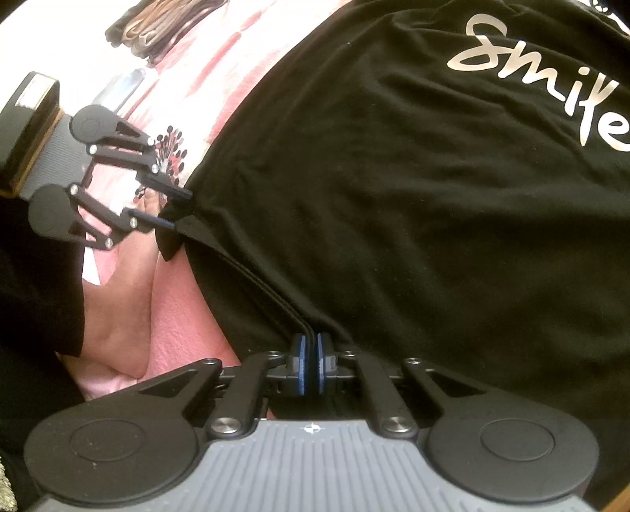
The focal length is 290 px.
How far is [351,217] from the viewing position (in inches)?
6.61

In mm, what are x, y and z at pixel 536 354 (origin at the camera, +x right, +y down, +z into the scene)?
(100, 37, 102)

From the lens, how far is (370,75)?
0.182m

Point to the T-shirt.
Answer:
(393, 196)

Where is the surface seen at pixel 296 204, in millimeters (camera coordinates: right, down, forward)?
(-12, -45, 192)

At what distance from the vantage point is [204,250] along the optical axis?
0.226m

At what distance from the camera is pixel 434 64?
159 mm

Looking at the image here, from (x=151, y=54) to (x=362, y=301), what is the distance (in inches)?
28.94

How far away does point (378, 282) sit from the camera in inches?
5.95

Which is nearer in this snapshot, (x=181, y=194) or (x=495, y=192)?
(x=495, y=192)

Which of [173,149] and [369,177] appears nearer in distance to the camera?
[369,177]

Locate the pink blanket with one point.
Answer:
(185,315)

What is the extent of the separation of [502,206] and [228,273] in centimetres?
18.1

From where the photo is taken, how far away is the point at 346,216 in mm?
170

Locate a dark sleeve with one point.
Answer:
(32,295)

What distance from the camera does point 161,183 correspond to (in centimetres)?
23.1

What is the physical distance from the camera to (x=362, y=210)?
0.541ft

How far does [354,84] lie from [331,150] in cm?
6.2

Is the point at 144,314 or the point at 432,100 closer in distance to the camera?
the point at 432,100
